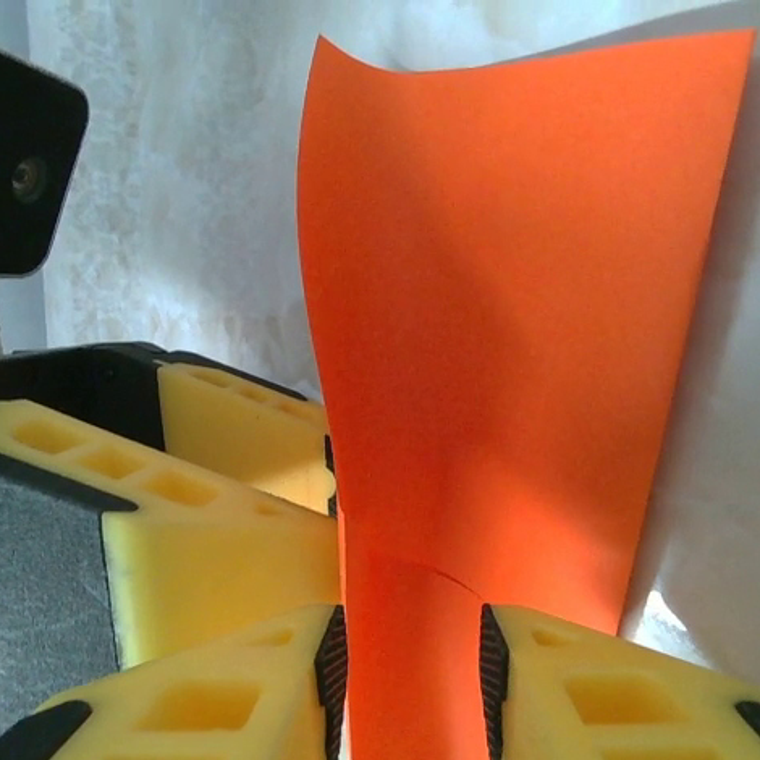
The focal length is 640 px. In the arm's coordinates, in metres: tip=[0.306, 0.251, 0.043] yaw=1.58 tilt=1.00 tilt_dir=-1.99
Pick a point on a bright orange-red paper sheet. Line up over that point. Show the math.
Bright orange-red paper sheet: at (505, 219)
Going straight down, the gripper lands at: (552, 588)
Error right in the image ≈ -0.008 m
Error up in the image ≈ 0.064 m
Image right, in the arm's axes = (cos(yaw), sin(yaw)) = (cos(1.58), sin(1.58)) = (-0.009, 1.000)
Image up, in the arm's axes = (-sin(yaw), cos(yaw)) = (-1.000, -0.009)
Move = error right × image right + error up × image up = -0.008 × (-0.009, 1.000) + 0.064 × (-1.000, -0.009) = (-0.064, -0.009) m
Target = tip + move = (0.306, 0.251) + (-0.064, -0.009) = (0.242, 0.242) m
Length of the move = √((-0.064)² + (-0.009)²) = 0.065 m
Lined up before moving (within 0.02 m)? 0.065 ≥ 0.02, so no
